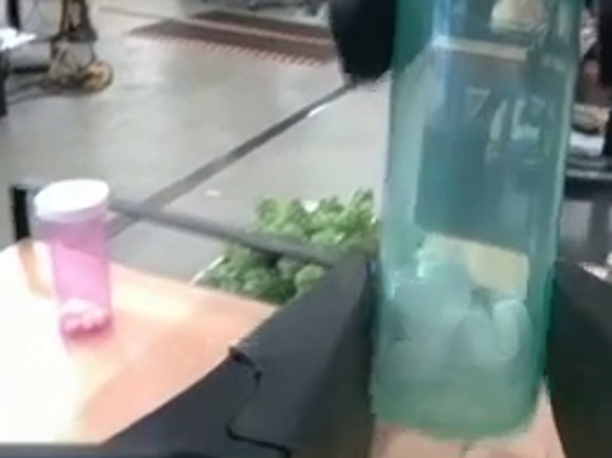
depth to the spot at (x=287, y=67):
171.4in
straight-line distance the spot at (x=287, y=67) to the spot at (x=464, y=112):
171.7in
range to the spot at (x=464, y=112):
3.6in
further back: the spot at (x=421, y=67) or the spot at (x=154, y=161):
the spot at (x=154, y=161)
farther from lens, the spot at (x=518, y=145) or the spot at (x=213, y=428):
the spot at (x=518, y=145)
